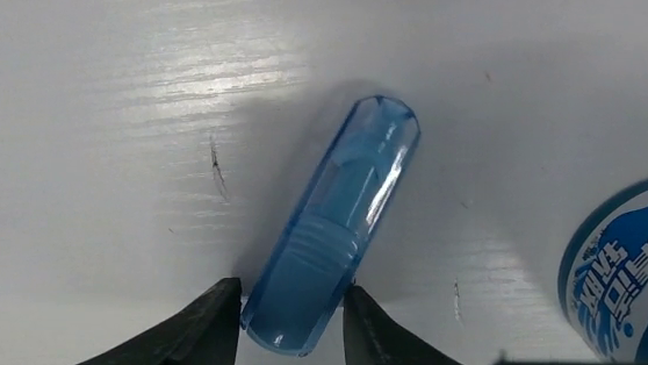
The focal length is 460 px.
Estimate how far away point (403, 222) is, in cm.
14.2
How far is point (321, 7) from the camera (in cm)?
11.9
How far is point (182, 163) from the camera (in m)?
0.138
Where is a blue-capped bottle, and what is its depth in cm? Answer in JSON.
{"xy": [306, 277], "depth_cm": 13.9}
